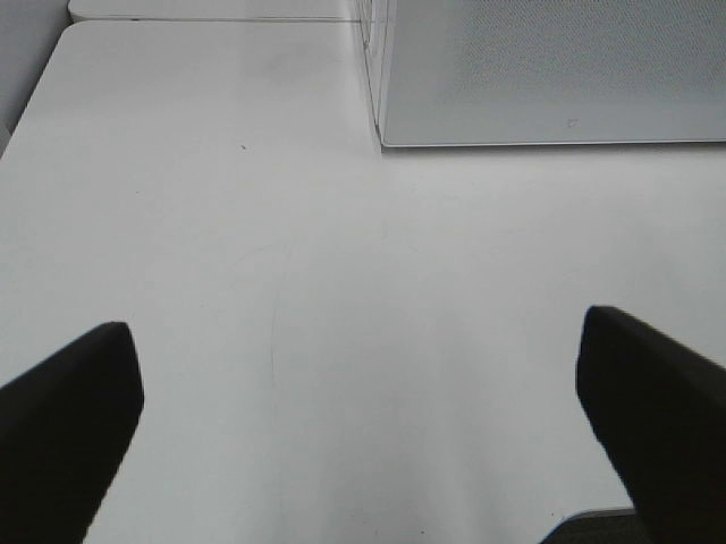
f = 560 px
(1) What depth would a depth sensor at the camera report for the spot at pixel <590, 469>?
a) 36.0 centimeters
b) 54.8 centimeters
c) 83.6 centimeters
Solution: a
(2) What is the true 3D distance from the spot at pixel <50, 115> to the spot at pixel <706, 175>?
a) 63.9 centimeters
b) 105.9 centimeters
c) 175.4 centimeters
d) 38.6 centimeters
Solution: a
(3) How much distance separates the camera from the spot at pixel <382, 415>?
a) 37.5 centimeters
b) 52.7 centimeters
Solution: a
(4) Depth to the spot at pixel <706, 175>, please.
a) 118.7 centimeters
b) 11.4 centimeters
c) 54.3 centimeters
d) 24.9 centimeters
Solution: c
(5) Which lies at the greater depth: the spot at pixel <50, 115> or the spot at pixel <124, 333>?
a) the spot at pixel <124, 333>
b) the spot at pixel <50, 115>
Solution: b
